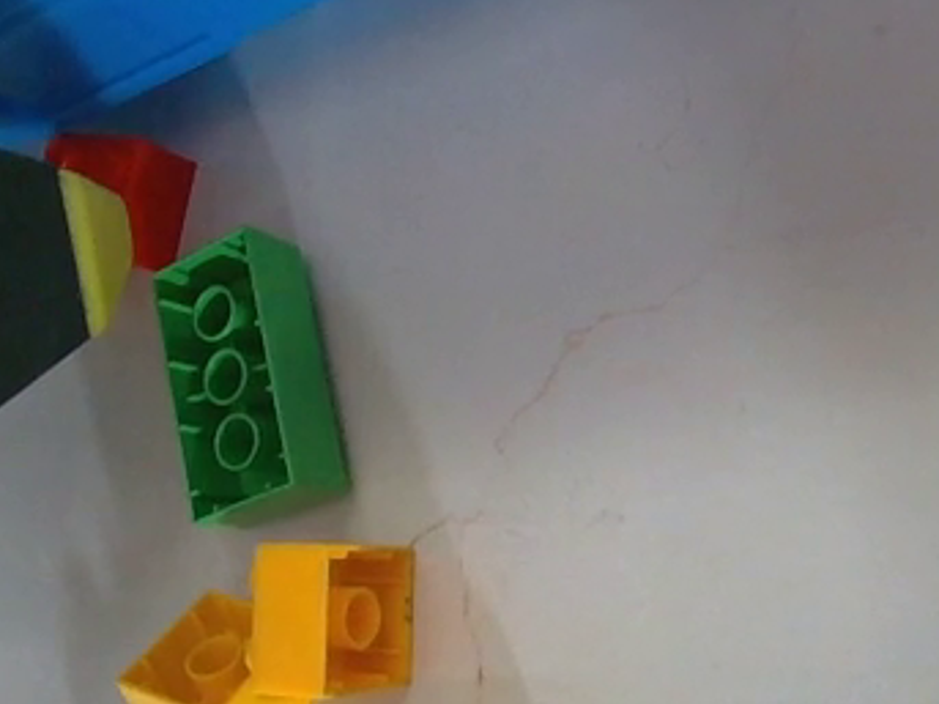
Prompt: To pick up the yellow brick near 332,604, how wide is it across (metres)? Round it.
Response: 0.04 metres

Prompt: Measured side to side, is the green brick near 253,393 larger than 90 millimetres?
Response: No

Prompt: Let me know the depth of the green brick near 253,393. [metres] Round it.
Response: 0.25 metres

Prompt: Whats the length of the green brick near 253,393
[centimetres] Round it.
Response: 7 centimetres

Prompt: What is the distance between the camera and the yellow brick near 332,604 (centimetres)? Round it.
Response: 22 centimetres

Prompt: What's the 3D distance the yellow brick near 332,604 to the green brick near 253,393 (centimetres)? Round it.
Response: 6 centimetres

